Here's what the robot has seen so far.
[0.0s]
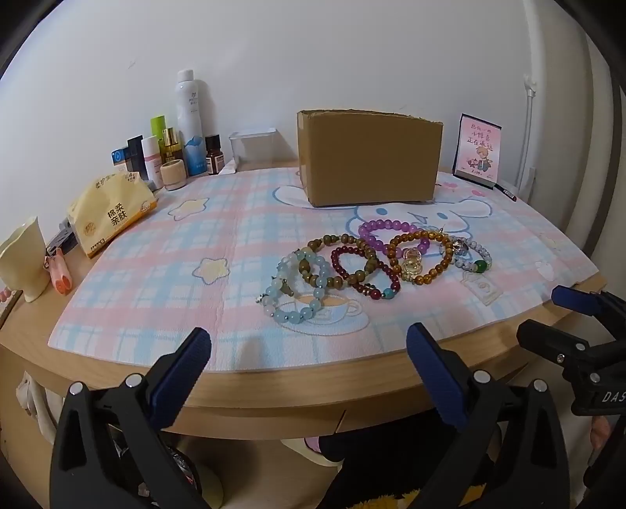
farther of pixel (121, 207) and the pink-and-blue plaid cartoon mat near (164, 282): pixel (121, 207)
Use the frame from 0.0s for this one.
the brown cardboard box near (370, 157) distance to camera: 0.255 meters
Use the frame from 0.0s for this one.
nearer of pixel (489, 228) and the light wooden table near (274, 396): the light wooden table near (274, 396)
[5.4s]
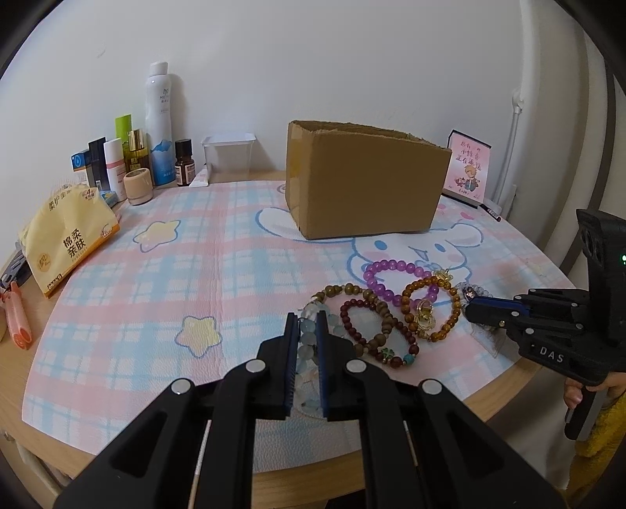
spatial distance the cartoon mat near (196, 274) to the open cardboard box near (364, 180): 0.182 meters
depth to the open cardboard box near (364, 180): 0.224 meters
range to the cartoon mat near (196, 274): 0.196 meters
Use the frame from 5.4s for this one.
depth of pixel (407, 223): 0.277 meters
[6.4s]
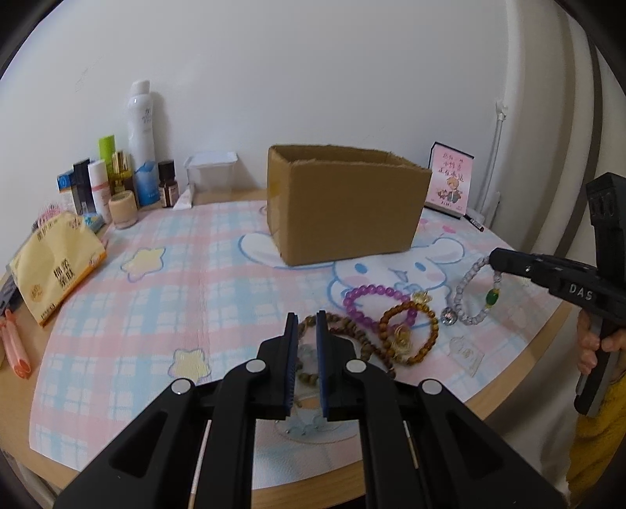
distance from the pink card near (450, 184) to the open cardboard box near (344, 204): 0.371 meters
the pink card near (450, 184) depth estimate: 0.448 meters
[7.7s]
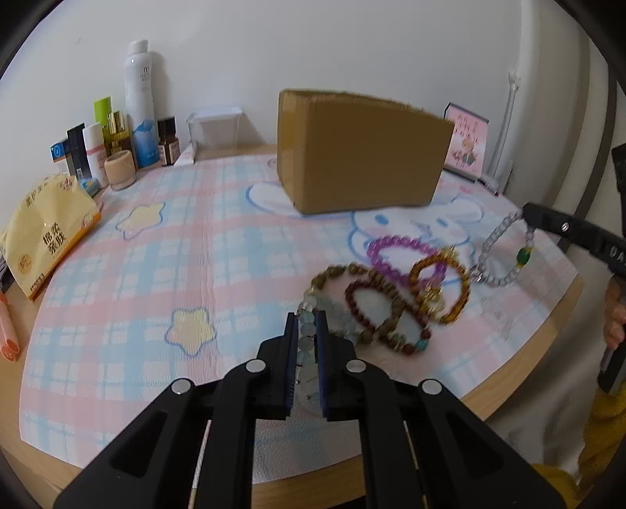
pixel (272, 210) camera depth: 0.236 meters
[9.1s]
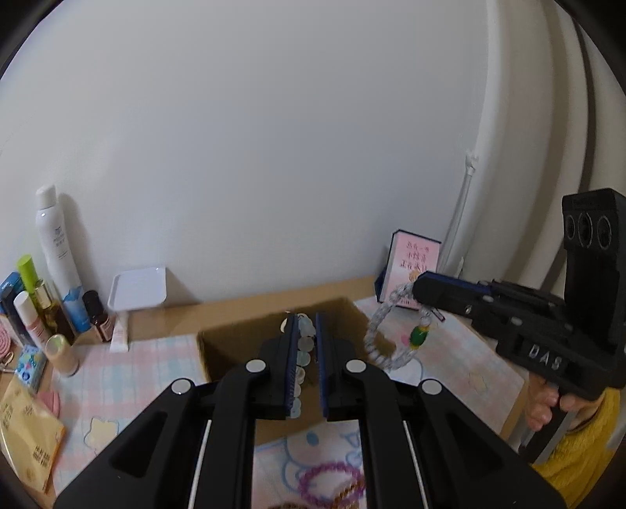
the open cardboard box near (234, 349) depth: 0.234 meters
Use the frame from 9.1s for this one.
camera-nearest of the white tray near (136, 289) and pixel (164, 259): the white tray near (136, 289)
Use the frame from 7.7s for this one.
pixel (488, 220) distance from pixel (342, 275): 0.293 meters
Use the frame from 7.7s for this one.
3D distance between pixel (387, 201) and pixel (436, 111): 0.442 meters
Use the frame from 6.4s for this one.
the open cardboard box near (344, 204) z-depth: 0.234 meters
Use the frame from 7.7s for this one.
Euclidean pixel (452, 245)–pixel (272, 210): 0.198 meters
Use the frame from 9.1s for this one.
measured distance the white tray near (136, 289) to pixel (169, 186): 0.158 meters
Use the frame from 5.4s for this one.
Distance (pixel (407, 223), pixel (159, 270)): 0.280 meters
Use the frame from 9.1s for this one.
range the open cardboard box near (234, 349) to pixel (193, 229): 0.209 meters
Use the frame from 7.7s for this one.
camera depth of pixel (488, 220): 0.297 meters
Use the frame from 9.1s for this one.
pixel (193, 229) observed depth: 0.346 meters
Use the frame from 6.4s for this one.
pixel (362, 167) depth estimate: 0.213 meters
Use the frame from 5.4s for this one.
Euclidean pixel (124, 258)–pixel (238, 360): 0.175 meters
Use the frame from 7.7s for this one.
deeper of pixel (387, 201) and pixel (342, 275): pixel (387, 201)
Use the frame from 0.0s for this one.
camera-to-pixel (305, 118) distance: 0.234 meters
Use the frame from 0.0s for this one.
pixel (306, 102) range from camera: 0.440 meters
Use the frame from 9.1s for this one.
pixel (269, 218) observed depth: 0.402 meters
